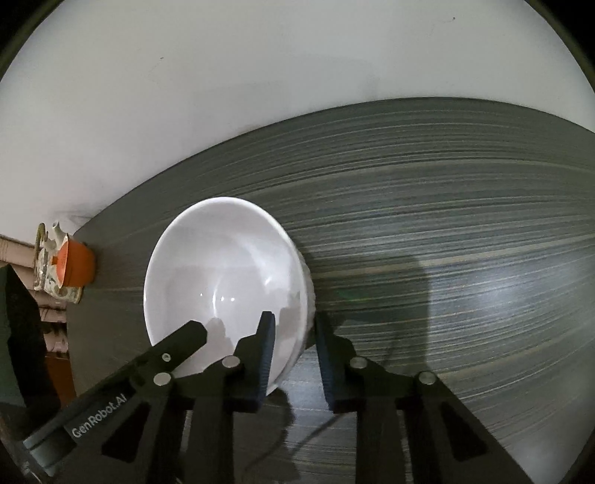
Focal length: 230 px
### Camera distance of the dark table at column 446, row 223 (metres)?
I'd say 0.134 m.

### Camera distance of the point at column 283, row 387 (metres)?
I'd say 0.148 m.

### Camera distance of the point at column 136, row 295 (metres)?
I'd say 0.224 m.

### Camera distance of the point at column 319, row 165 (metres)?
I'd say 0.175 m.

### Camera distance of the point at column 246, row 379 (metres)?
I'd say 0.069 m.

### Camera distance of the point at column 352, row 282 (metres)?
I'd say 0.149 m.

